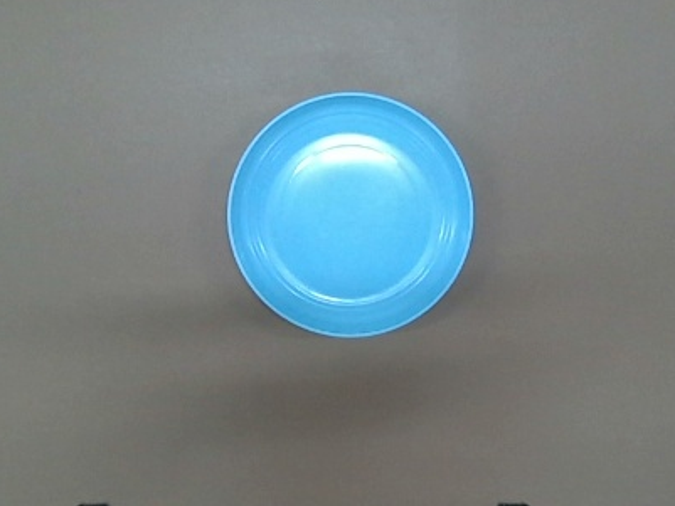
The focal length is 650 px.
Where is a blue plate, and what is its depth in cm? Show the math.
Position in the image: (350, 195)
Opposite edges: (350, 93), (350, 337)
Apparent size = 337 - 93 = 244 px
Real size ~ 19.6 cm
Distance = focal length * real size / apparent size = 650 * 19.6 / 244 = 52.2 cm
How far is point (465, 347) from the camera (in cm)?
57.0
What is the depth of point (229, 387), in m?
0.568
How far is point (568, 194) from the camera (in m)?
0.552
